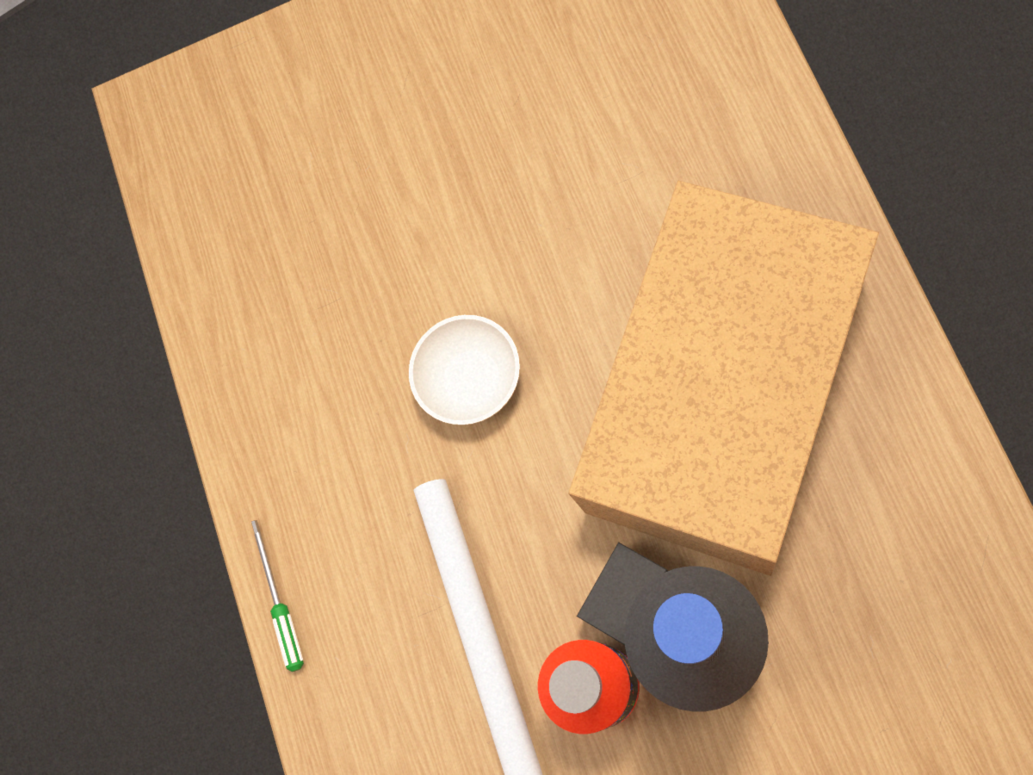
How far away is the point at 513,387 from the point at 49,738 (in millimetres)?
1307

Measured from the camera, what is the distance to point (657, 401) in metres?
0.744

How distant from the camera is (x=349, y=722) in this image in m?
0.823

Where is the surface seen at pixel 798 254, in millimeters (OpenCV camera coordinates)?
(184, -87, 751)

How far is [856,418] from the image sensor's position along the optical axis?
2.661 feet

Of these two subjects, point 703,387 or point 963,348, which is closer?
point 703,387

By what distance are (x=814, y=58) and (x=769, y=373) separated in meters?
1.245

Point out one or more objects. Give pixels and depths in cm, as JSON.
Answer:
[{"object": "bottle", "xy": [587, 686], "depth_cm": 67.3}]

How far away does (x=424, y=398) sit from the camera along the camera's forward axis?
84.9 centimetres

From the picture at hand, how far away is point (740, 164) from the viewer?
0.873 meters

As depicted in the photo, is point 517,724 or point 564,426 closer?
point 517,724

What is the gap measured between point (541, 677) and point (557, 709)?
0.080 ft

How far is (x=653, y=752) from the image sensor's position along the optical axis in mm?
781

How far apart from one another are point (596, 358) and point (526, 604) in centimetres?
18.6

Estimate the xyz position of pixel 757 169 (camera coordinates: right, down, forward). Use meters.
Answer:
(0.182, -0.165, 0.870)

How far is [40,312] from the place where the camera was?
1967 mm

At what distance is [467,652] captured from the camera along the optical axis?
2.620 feet

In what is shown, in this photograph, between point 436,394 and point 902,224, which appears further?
point 902,224
